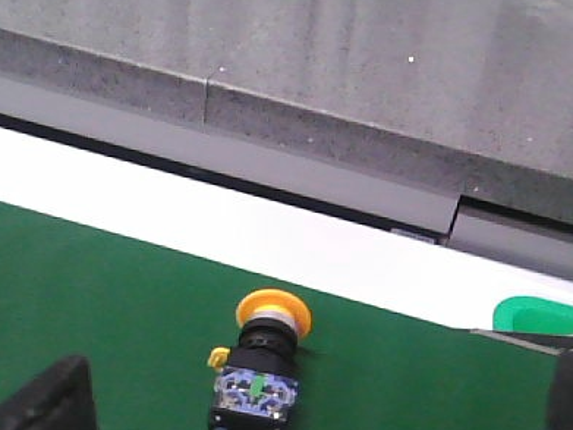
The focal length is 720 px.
Nearer to camera: the point at (x=232, y=392), or the point at (x=498, y=93)?
A) the point at (x=232, y=392) B) the point at (x=498, y=93)
=> A
Quick one: depth of the point at (x=364, y=282)?
A) 550 millimeters B) 138 millimeters C) 276 millimeters
=> A
is the point at (x=103, y=257) further away than 200 millimeters from cam
A) Yes B) No
=> A
Report the depth value at the point at (x=556, y=75).
A) 724 millimeters B) 433 millimeters
=> A
